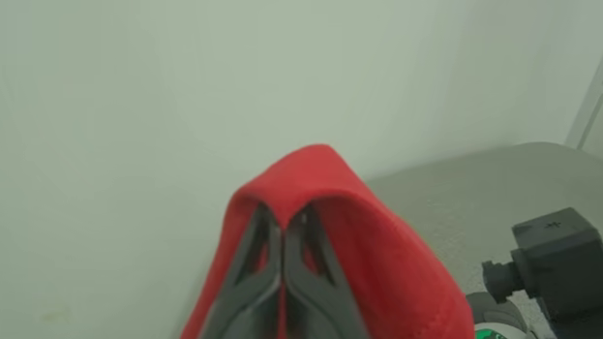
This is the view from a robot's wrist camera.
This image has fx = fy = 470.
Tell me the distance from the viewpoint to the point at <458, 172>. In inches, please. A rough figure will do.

40 inches

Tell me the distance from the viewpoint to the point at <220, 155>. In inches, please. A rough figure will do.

26 inches

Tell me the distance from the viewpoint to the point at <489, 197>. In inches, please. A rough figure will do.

34 inches

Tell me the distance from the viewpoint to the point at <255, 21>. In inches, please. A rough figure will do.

24 inches

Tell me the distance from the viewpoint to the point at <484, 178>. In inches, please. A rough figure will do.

39 inches

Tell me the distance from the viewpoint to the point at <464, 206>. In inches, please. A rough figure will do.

32 inches

